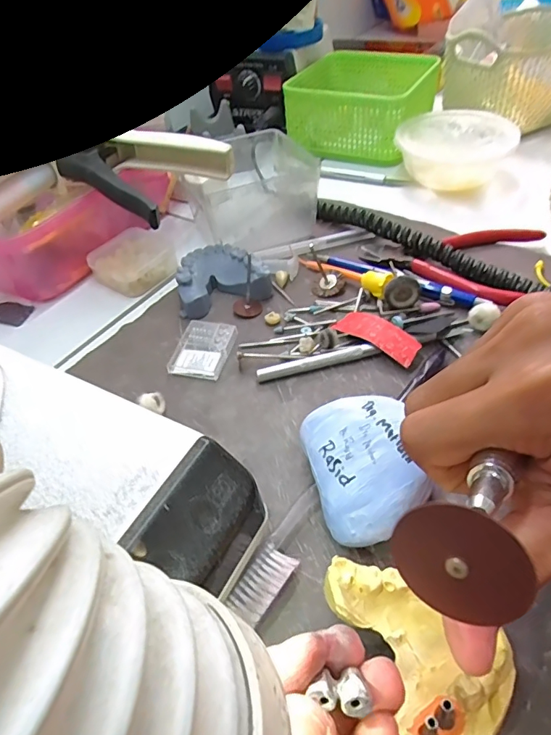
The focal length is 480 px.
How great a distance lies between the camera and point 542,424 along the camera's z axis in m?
0.136

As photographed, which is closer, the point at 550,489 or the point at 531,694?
the point at 550,489

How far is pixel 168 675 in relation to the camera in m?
0.071

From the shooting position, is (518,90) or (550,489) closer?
(550,489)

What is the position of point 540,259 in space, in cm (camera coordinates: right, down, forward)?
(19.5, -8.0, 35.5)

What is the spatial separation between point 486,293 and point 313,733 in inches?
11.05

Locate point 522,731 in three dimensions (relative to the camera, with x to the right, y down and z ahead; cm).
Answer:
(8.9, 13.1, 17.4)

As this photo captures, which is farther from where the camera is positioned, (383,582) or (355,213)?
(355,213)

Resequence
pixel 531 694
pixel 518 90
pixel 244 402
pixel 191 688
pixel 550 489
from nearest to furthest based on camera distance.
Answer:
1. pixel 191 688
2. pixel 550 489
3. pixel 531 694
4. pixel 244 402
5. pixel 518 90

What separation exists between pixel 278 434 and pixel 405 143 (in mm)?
311

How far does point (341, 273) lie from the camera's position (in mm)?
355

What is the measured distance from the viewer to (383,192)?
0.456 metres

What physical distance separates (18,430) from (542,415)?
0.637ft

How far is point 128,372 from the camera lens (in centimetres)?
31.4

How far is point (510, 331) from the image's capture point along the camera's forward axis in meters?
0.156

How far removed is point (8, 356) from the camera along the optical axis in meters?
0.236

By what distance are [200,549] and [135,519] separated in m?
0.026

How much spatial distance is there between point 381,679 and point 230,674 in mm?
62

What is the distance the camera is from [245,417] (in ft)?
0.927

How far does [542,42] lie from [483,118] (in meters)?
0.219

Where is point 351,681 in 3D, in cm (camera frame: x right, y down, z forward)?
(1.9, 8.0, 12.3)

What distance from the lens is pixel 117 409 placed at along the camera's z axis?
20.8 centimetres

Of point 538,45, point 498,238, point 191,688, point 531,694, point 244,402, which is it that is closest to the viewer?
point 191,688
